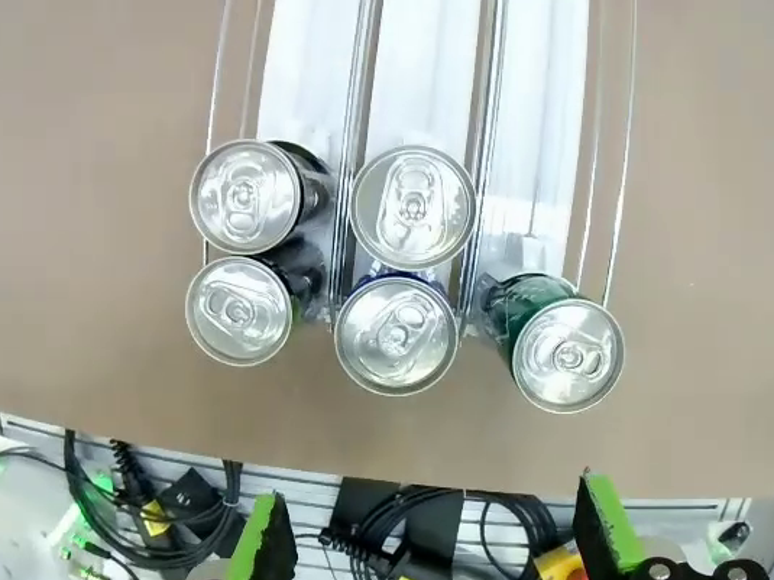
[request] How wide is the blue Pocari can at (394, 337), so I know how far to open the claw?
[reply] My estimate is 5cm.
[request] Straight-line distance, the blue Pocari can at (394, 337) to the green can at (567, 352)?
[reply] roughly 7cm
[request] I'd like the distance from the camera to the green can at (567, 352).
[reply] That's 22cm.
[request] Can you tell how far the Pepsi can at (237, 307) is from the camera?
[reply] Looks like 23cm.
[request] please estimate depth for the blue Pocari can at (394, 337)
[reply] Maybe 22cm.
